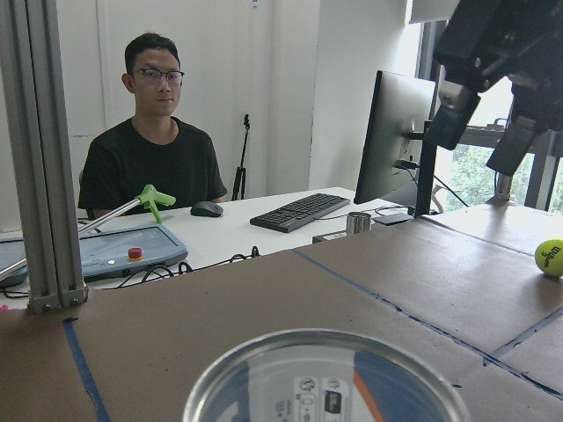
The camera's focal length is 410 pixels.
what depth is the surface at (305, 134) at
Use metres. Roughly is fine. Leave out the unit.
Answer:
2.45
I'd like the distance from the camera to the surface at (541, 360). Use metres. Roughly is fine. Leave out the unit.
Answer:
0.48
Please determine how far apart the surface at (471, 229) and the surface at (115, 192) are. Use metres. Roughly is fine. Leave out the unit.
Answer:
1.08
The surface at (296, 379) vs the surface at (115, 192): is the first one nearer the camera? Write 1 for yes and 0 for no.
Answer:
1
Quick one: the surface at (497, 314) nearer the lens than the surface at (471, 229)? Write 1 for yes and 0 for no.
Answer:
1
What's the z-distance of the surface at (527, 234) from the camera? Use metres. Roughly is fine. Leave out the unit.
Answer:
0.95
